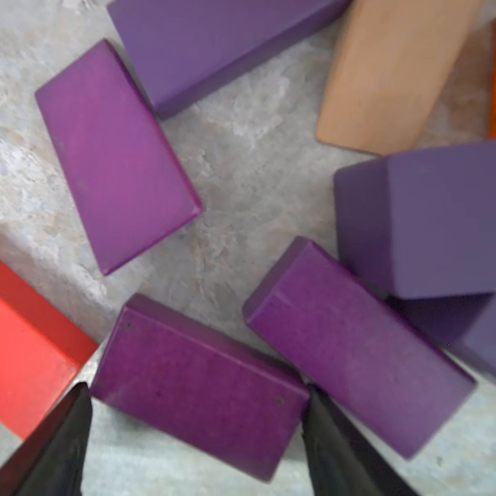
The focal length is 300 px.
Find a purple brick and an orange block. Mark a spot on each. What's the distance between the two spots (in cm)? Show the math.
Purple brick: at (312, 312), depth ≈ 8.3 cm
Orange block: at (0, 341), depth ≈ 9.1 cm
Difference in the image plane ≈ 9.2 cm
Depth difference = 9.1 - 8.3 = 0.8 cm
Total distance = sqrt(difference in the image plane^2 + depth difference^2) = sqrt(9.2^2 + 0.8^2) = 9.2 cm
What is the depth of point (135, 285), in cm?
9.8
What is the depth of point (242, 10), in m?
0.078
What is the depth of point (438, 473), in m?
0.097
